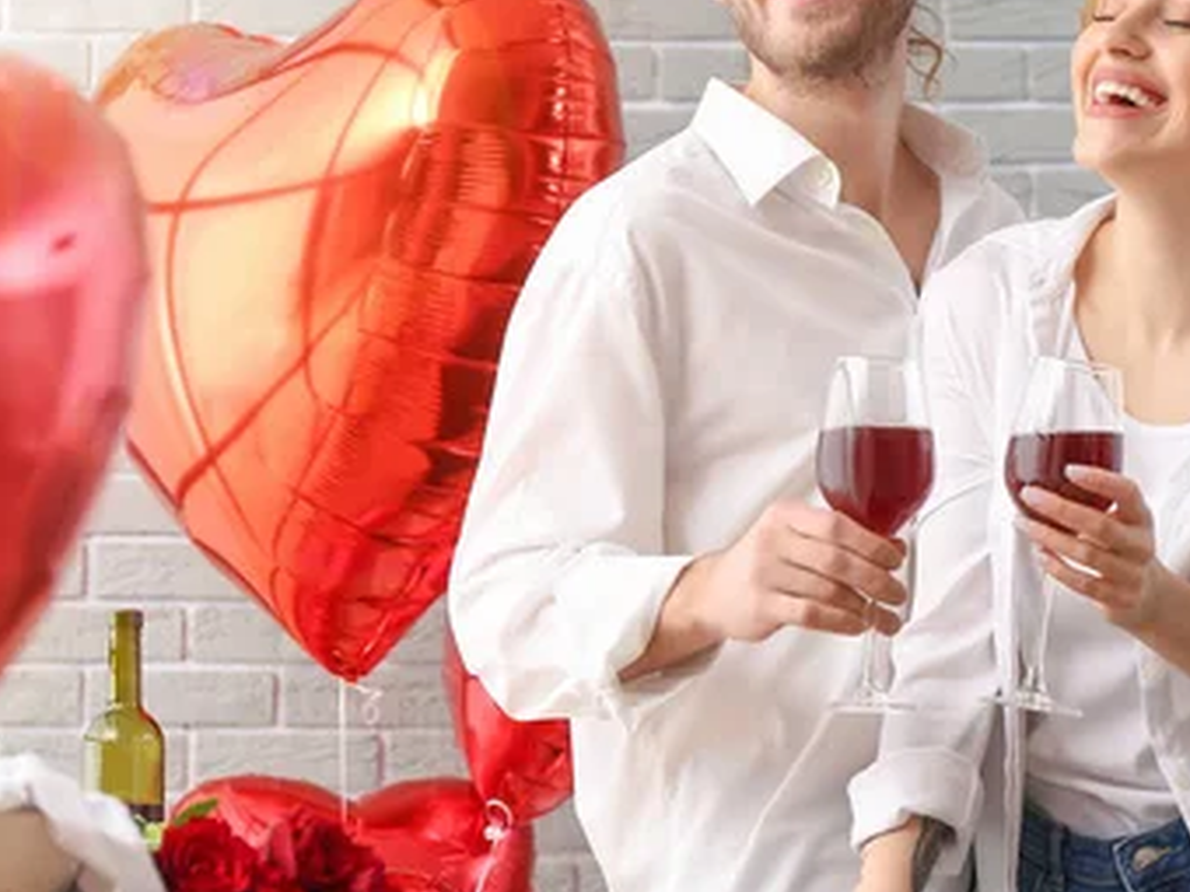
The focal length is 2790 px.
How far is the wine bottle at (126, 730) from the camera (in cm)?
317.1
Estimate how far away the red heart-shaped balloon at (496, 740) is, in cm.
319.1
